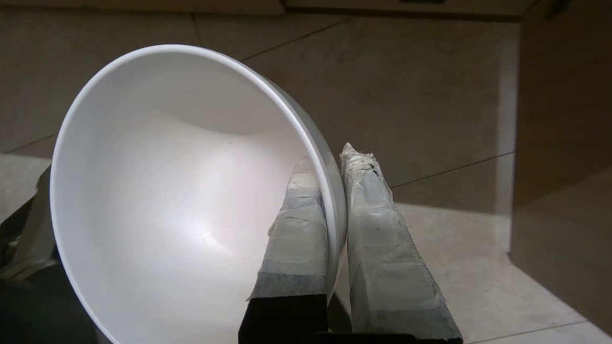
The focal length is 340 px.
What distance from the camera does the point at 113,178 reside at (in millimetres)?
152

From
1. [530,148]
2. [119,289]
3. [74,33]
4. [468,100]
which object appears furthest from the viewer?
[74,33]

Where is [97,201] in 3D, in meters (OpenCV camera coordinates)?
(-0.090, 0.013, 0.148)

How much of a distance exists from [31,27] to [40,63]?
0.082 metres

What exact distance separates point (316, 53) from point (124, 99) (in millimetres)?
599

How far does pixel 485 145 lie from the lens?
0.635 meters

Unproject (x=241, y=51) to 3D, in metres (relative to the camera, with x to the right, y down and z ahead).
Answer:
(-0.134, -0.250, 0.721)

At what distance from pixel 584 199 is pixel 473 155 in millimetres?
259

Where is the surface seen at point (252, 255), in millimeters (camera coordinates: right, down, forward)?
(-26, 40, 165)

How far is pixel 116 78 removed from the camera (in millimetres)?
128

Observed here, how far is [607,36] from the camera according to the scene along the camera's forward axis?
36.1 centimetres

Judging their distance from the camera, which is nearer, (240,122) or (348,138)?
(240,122)

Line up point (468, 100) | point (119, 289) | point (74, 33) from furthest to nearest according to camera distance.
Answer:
point (74, 33)
point (468, 100)
point (119, 289)

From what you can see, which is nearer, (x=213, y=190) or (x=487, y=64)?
(x=213, y=190)

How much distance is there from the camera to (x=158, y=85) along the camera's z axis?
0.139 m

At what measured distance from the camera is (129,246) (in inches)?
6.00

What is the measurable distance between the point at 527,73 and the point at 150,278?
602 mm

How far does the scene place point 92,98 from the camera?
0.426 feet

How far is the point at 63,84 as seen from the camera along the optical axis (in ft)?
2.632

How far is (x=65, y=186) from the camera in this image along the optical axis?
136 mm

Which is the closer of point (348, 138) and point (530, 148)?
point (530, 148)

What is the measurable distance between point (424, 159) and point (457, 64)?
0.611 feet

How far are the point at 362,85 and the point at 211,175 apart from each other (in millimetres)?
559
